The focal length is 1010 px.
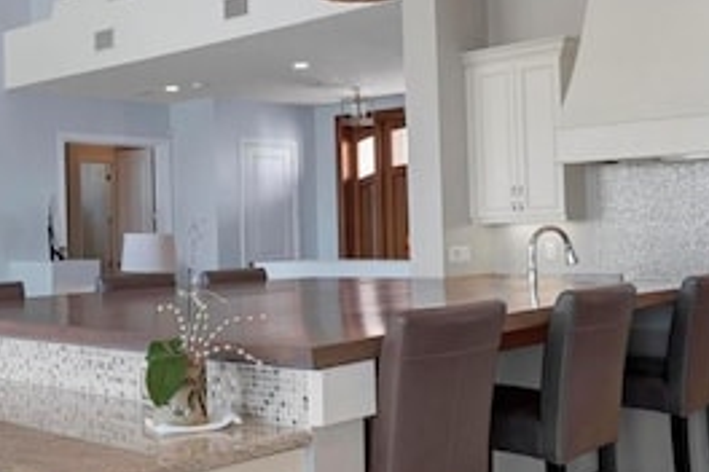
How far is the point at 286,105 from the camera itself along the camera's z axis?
1197 centimetres

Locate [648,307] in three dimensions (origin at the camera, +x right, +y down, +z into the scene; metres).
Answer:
(0.95, 0.23, 3.48)

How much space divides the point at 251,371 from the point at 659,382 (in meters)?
1.62

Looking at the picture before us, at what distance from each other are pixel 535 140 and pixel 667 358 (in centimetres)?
305

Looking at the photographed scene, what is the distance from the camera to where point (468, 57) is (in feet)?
20.8

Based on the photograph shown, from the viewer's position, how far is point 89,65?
8.79 meters

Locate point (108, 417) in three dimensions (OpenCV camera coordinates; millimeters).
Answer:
(-552, 406, 2221)

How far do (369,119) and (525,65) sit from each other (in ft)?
18.9

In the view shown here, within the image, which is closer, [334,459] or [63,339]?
[334,459]

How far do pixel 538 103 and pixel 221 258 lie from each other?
5.70 m

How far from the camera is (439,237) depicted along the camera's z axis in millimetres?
6251

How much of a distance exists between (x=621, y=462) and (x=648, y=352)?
0.43 metres

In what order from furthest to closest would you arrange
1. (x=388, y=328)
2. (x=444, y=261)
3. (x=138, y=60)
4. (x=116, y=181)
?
1. (x=116, y=181)
2. (x=138, y=60)
3. (x=444, y=261)
4. (x=388, y=328)

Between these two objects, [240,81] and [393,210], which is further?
[393,210]

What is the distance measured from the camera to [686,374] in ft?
10.5

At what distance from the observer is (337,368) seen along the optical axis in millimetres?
2106

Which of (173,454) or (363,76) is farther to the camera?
(363,76)

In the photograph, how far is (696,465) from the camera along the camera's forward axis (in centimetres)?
364

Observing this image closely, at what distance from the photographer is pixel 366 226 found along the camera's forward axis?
41.6 feet

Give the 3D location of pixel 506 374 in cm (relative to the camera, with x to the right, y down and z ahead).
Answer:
(54, 50, 378)

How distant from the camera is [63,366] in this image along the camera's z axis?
2587 mm

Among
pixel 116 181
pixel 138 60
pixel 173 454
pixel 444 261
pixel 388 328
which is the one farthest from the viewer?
pixel 116 181

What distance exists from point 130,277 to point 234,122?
7001mm
